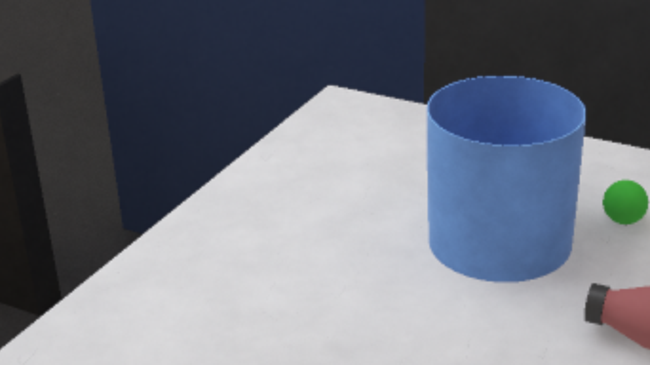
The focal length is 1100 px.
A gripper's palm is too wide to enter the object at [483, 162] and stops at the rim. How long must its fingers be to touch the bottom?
approx. 12 centimeters
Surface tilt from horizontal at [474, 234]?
approx. 89 degrees
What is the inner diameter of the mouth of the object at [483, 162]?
approx. 13 centimeters
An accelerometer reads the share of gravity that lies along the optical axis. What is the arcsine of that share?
approx. 30 degrees
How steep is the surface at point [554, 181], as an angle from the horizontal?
approx. 89 degrees
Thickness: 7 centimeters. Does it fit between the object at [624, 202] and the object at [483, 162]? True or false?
false
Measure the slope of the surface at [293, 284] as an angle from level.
approx. 0 degrees
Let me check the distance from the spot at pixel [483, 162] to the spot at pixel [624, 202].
approx. 17 centimeters
